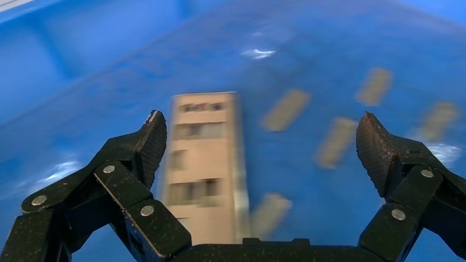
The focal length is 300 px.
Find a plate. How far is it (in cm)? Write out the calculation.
Pixel: (203, 156)
Edge pixels: (164, 170), (242, 167)
Span in the image = sqrt((242 - 164)^2 + (170 - 167)^2) = 78 px
Real span ≈ 4.8 cm
Distance = focal length * real span / span in the image = 300 * 4.8 / 78 = 18.5 cm
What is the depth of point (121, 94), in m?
0.238
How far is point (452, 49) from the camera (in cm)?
27.2
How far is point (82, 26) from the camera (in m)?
0.230
